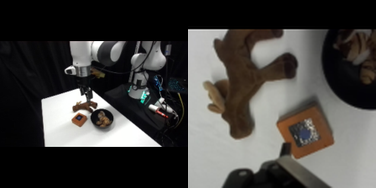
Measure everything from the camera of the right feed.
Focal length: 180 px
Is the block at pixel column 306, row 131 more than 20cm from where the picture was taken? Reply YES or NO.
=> YES
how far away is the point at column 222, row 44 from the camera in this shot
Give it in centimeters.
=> 35.5cm
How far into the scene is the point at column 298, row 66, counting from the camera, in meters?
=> 0.364m
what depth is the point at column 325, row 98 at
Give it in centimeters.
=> 36.5cm
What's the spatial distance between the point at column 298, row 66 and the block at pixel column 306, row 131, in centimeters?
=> 13.3cm
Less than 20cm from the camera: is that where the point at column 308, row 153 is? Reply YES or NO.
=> NO
